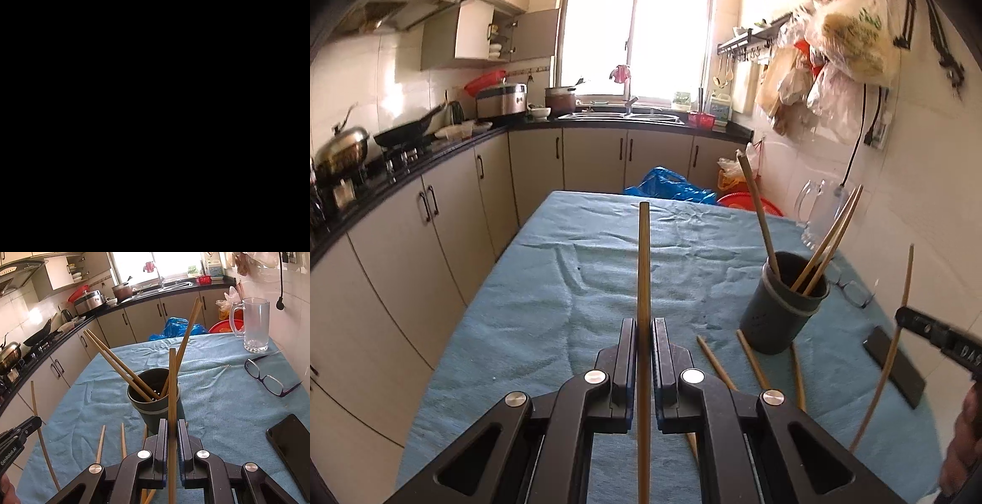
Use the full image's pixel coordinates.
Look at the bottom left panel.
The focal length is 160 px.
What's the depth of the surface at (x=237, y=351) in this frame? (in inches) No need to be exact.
16 inches

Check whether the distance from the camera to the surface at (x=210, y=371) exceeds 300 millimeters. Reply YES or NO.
YES

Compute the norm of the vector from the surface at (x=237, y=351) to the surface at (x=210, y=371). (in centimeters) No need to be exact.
13 centimeters

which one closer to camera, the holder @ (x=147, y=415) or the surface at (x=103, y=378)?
the holder @ (x=147, y=415)

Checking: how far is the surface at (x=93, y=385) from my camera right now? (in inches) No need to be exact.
19 inches

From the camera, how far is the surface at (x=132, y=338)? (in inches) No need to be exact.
64 inches

